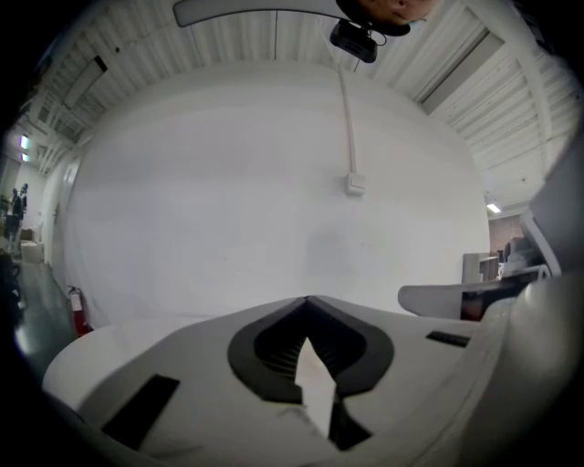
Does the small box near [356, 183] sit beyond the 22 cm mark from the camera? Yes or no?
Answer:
yes
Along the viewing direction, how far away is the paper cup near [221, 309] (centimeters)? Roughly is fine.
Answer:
I don't see any paper cup in this image.
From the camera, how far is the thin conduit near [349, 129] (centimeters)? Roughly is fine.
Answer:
It's 59 cm away.
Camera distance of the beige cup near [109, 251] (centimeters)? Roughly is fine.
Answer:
I don't see a beige cup.
